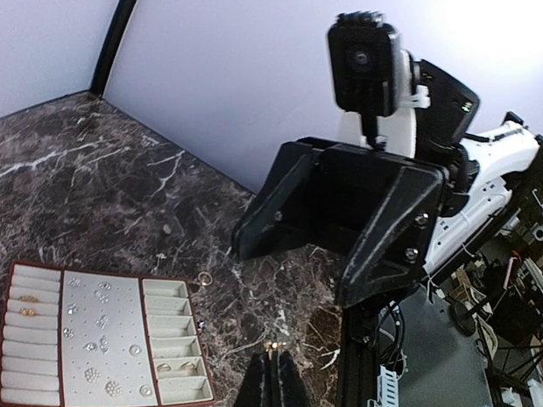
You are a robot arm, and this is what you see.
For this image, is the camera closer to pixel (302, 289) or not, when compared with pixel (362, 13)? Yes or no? No
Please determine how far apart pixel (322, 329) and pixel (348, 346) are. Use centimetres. 5.2 centimetres
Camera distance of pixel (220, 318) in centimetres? 36.2 centimetres
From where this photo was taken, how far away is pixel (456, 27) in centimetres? 44.8 centimetres
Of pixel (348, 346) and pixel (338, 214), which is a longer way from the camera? Pixel (348, 346)
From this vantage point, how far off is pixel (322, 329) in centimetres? 43.5 centimetres
